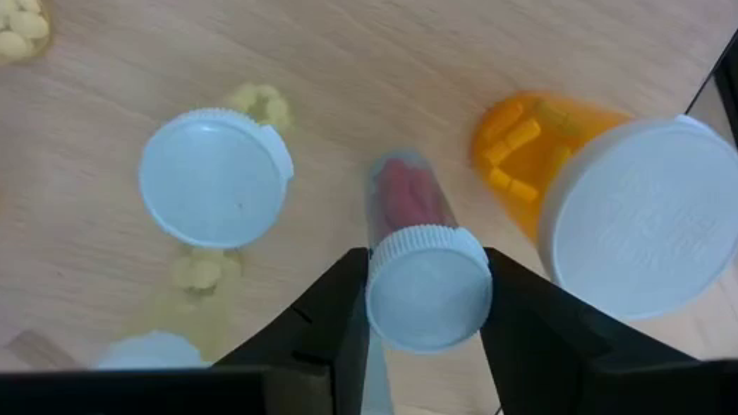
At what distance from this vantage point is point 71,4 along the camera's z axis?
0.126 metres

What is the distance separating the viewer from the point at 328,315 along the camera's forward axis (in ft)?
0.237

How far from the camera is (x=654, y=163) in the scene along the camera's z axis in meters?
0.087

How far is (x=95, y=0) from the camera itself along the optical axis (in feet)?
0.415

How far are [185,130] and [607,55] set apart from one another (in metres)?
0.131

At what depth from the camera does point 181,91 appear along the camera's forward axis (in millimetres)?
137

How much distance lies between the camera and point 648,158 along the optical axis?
0.086 metres

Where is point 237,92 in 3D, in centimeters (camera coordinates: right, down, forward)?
(-3.9, -3.5, 13.9)

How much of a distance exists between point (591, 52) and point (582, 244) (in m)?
0.081

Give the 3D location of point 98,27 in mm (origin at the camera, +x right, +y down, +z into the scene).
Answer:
(-76, -50, 129)

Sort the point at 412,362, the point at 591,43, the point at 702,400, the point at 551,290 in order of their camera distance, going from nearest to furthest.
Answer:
the point at 702,400, the point at 551,290, the point at 591,43, the point at 412,362

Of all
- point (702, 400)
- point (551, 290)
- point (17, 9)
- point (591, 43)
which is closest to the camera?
point (702, 400)

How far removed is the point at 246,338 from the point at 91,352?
9.9 centimetres

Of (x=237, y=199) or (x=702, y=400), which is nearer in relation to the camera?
(x=702, y=400)

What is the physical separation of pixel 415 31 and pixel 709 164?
0.279 ft

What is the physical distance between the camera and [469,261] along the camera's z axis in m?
0.088

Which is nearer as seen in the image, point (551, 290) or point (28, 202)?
point (551, 290)

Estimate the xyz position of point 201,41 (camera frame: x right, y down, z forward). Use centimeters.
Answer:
(-4.8, -4.8, 13.3)

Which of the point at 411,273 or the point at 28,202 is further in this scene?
the point at 28,202

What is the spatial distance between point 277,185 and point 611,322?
0.061 meters

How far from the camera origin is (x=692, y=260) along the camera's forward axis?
9.5cm

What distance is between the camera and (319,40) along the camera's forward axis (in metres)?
0.135

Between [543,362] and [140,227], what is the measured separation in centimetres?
13.1
